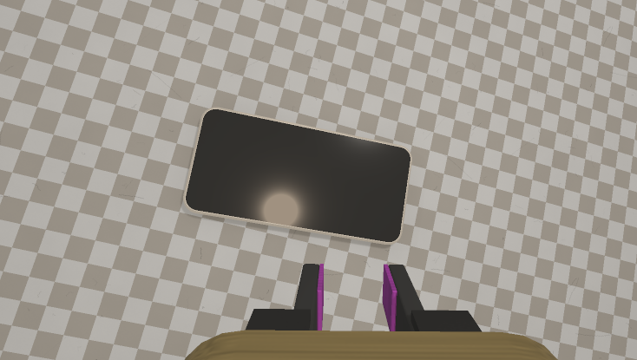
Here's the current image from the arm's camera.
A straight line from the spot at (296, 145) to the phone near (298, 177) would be 2.3 centimeters long.
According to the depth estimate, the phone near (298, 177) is 25.0 centimeters from the camera.
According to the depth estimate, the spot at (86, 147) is 24.3 centimeters from the camera.
